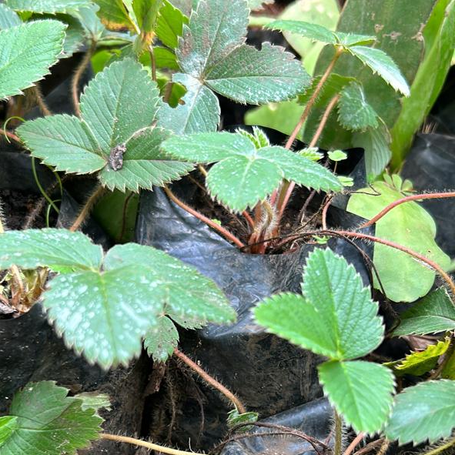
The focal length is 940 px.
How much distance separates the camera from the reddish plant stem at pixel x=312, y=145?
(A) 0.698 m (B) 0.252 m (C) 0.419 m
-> (C) 0.419 m
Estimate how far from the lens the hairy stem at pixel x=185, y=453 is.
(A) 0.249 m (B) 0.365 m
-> (B) 0.365 m
